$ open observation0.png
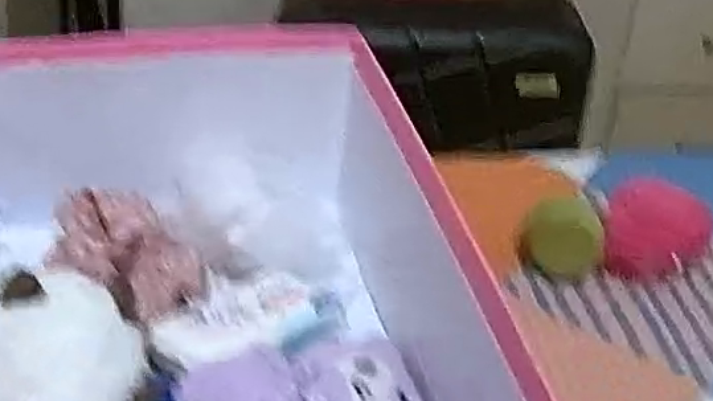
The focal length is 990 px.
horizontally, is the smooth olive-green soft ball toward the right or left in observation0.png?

right

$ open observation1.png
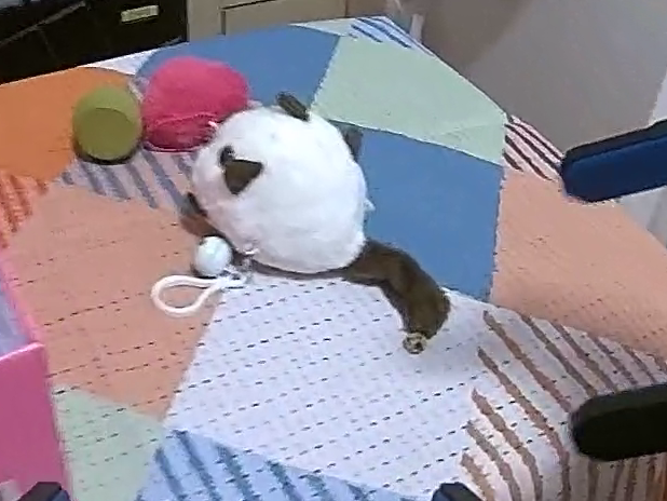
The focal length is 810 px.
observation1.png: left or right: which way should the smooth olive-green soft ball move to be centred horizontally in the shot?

right

